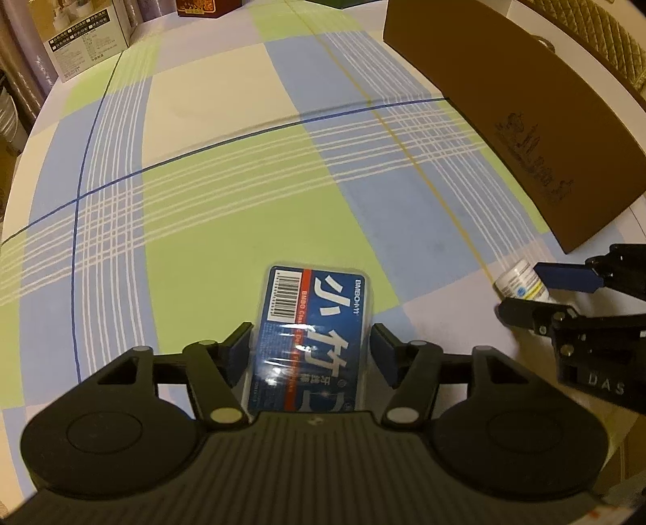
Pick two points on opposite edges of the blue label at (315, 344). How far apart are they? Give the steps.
True span ≈ 4.7 cm
Opposite edges: (258, 338), (361, 350)
Span in pixels = √((361 - 258)² + (350 - 338)²) = 104 px
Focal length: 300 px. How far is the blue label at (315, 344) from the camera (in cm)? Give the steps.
Depth = focal length × true span / span in pixels = 300 × 4.7 / 104 = 13.6 cm
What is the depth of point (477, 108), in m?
0.230
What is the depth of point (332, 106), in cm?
25.0
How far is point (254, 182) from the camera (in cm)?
21.1
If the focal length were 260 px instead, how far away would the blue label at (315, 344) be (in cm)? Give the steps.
Depth = focal length × true span / span in pixels = 260 × 4.7 / 104 = 11.8 cm
